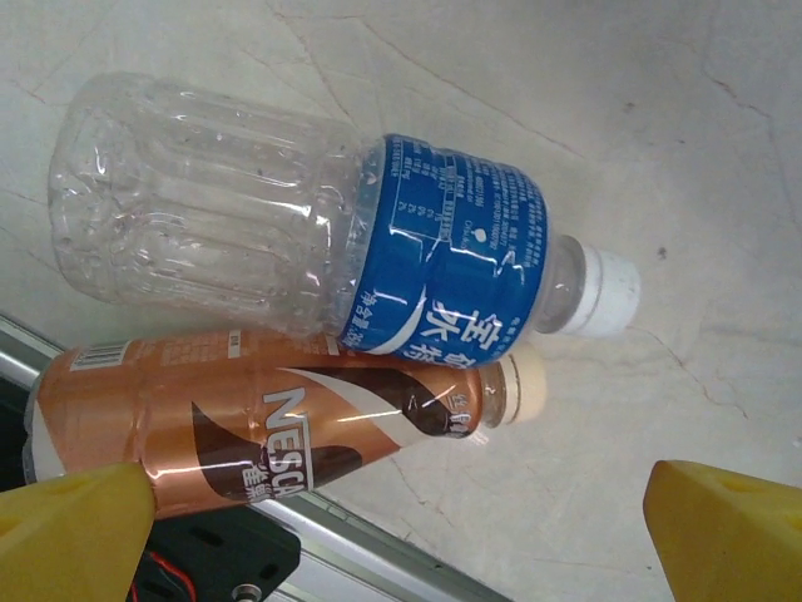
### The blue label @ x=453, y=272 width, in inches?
1.8 in

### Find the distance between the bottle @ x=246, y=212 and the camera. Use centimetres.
17.3 cm

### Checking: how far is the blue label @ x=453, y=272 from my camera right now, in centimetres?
12.2 cm

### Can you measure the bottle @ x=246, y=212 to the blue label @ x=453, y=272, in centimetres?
8.7 cm

